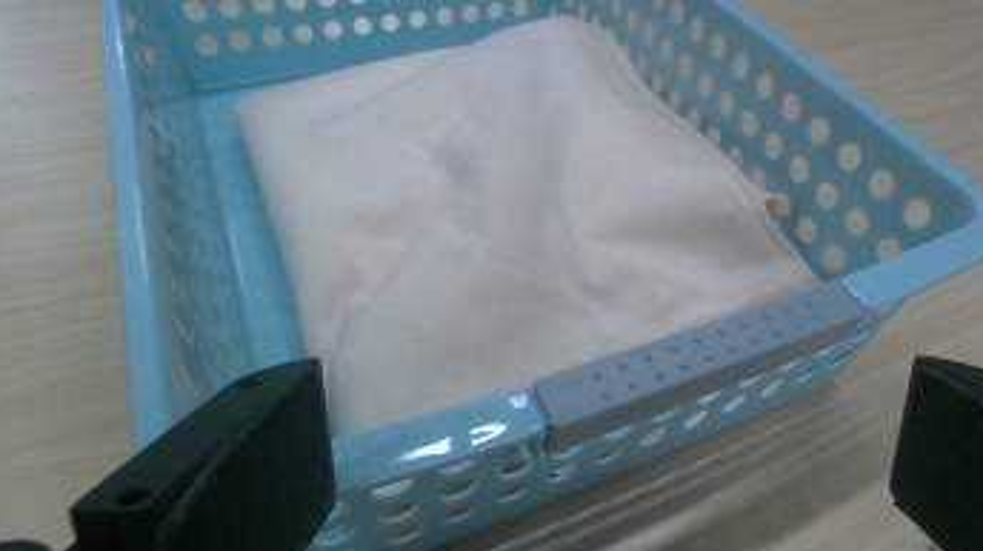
Operator: Would lifting the small grey perforated strip at (x=701, y=355) straight up in the picture leave it on the right side of the image?
[A] yes [B] no
Robot: [A]
Operator: If this photo were cut into a left photo and a right photo, which one, right or left, would the small grey perforated strip at (x=701, y=355) mostly be missing from?
[A] right [B] left
Robot: [B]
